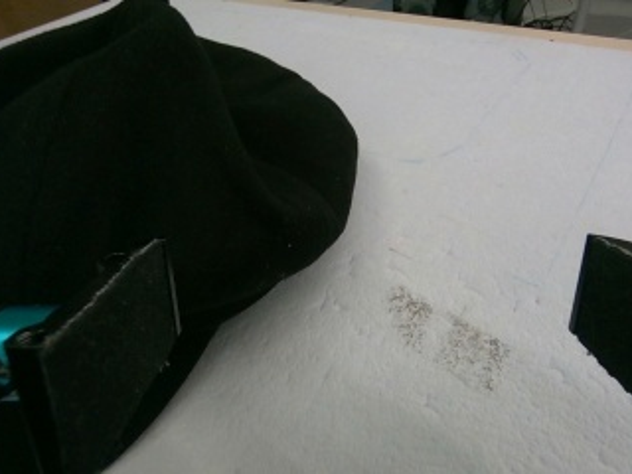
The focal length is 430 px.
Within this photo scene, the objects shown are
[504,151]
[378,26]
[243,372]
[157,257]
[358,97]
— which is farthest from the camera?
[378,26]

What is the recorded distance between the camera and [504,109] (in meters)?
0.268

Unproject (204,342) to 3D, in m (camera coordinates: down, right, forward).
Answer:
(0.041, -0.044, 0.169)

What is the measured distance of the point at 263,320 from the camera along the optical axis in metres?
0.176

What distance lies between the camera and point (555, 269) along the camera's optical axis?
17.5 centimetres

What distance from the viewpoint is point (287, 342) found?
0.548 feet

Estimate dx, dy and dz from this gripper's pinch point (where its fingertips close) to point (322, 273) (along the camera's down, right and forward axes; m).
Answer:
(0.010, -0.009, 0.079)

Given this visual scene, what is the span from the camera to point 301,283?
0.188 m

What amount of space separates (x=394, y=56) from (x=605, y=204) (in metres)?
0.217

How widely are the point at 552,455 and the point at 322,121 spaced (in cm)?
15.6

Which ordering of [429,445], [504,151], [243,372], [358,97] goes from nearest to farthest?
[429,445]
[243,372]
[504,151]
[358,97]

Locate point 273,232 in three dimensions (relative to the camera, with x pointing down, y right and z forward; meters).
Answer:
(-0.002, -0.014, 0.144)

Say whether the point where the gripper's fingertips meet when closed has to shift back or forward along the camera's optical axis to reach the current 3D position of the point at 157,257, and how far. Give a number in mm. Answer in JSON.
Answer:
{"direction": "back", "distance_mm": 27}

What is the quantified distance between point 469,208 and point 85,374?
18.5cm

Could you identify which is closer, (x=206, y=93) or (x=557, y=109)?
(x=206, y=93)

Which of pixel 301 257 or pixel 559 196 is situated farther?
pixel 559 196

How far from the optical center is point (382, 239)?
0.201 meters

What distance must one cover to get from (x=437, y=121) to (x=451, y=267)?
123 mm

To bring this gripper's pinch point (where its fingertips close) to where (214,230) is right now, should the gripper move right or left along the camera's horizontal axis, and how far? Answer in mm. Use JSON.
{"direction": "left", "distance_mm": 45}

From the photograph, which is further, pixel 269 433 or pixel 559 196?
pixel 559 196

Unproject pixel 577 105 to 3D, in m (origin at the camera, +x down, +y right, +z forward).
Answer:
(-0.081, 0.162, 0.260)

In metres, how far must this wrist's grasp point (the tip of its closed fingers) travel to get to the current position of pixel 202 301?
0.059

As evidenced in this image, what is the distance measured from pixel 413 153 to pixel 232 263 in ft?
0.487

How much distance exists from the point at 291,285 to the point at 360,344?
0.044 metres

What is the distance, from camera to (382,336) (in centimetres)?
16.4

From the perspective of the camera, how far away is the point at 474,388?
14.2 centimetres

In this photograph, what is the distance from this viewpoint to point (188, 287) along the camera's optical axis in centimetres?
13.8
